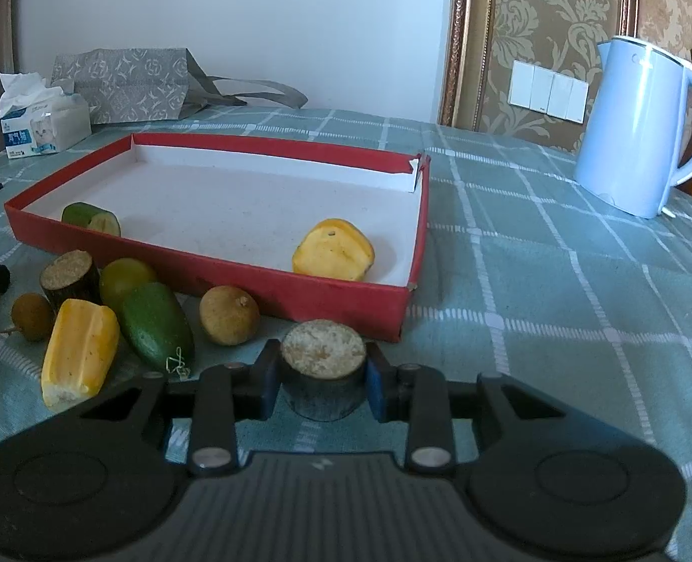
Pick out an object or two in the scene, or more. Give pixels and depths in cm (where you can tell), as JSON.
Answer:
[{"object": "green mango", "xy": [156, 325], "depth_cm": 14.9}, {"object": "dark sugarcane stub", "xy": [323, 372], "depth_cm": 12.0}, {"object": "pale blue kettle", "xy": [644, 127]}]

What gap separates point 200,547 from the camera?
0.037 metres

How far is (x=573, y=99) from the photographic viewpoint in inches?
23.08

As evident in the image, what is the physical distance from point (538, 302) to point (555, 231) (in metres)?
0.127

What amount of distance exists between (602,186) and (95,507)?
21.86 inches

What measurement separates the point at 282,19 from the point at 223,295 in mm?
740

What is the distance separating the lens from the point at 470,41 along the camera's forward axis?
556 mm

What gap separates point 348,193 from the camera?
31.8 cm

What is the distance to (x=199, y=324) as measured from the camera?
0.184 meters

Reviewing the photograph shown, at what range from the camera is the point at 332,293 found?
0.573 ft

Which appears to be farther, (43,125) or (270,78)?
(270,78)

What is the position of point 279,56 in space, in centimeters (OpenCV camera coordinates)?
(-13.9, -48.5, 69.6)

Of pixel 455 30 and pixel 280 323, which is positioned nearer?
pixel 280 323

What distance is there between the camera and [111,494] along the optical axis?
1.63 inches

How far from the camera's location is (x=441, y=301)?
220 mm

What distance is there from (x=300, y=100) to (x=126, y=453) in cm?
64.9

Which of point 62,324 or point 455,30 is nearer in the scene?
point 62,324

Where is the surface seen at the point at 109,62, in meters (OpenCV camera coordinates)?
(-0.383, -0.354, 0.442)
